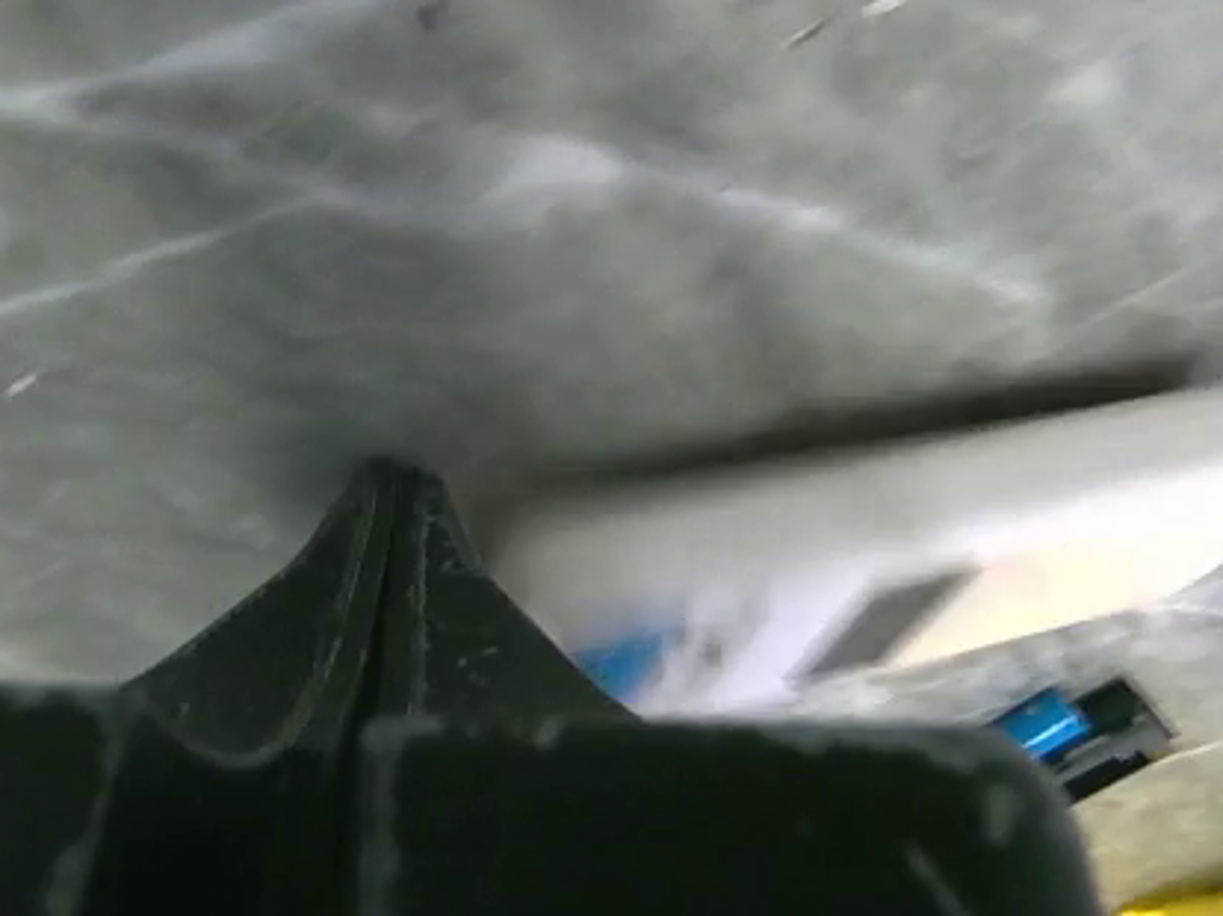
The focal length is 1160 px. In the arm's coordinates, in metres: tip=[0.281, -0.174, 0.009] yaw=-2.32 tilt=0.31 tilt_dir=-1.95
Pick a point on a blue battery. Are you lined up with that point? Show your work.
Blue battery: at (1044, 722)
Spot straight below the gripper: (398, 467)
Gap right in the picture ≈ 0.143 m
Gap up in the picture ≈ -0.123 m
Picture right, in the arm's axes = (cos(yaw), sin(yaw)) = (cos(-2.32), sin(-2.32)) = (-0.681, -0.732)
Picture up, in the arm's axes = (-sin(yaw), cos(yaw)) = (0.732, -0.681)
Move = gap right · picture right + gap up · picture up = 0.143 · (-0.681, -0.732) + (-0.123) · (0.732, -0.681) = (-0.187, -0.021) m
Target = tip + move = (0.281, -0.174) + (-0.187, -0.021) = (0.094, -0.195) m
Distance to move = √((-0.187)² + (-0.021)²) = 0.188 m
Lined up (within 0.02 m)? 0.188 ≥ 0.02, so no
